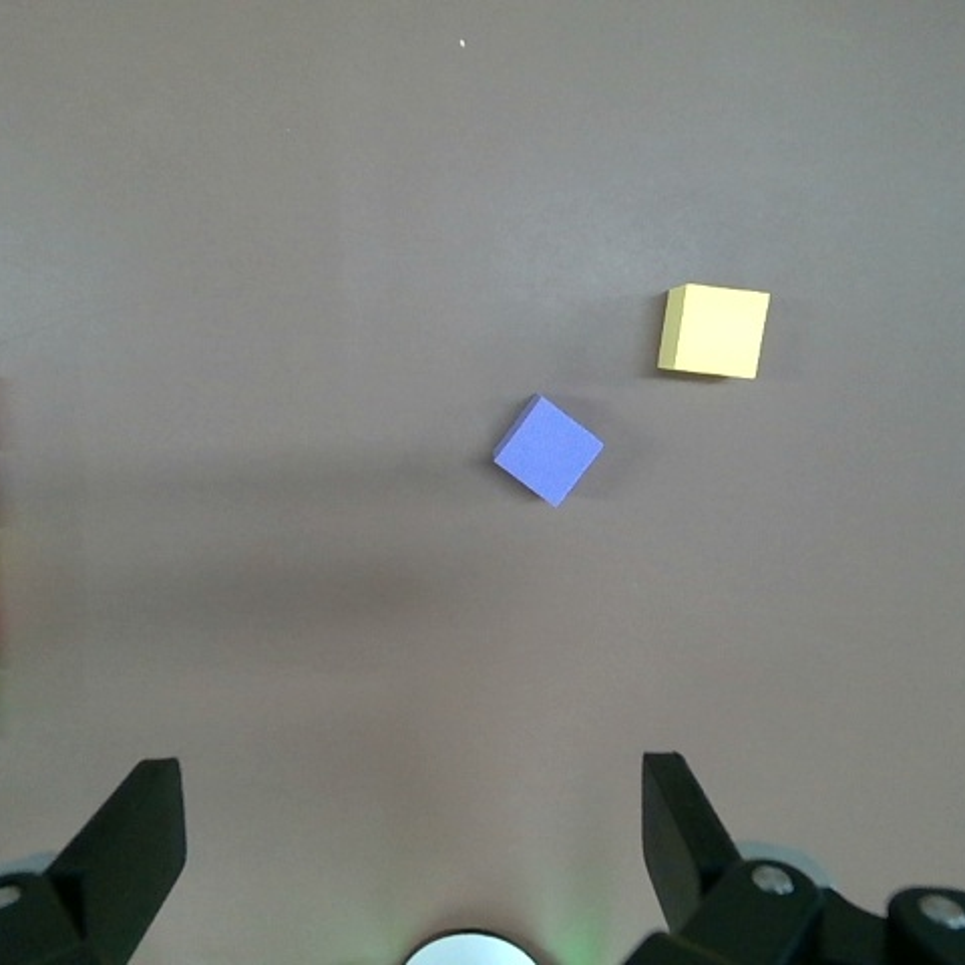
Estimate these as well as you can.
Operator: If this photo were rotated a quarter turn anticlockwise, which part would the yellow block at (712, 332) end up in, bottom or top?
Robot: Top
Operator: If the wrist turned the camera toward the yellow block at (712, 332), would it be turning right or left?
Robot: Right
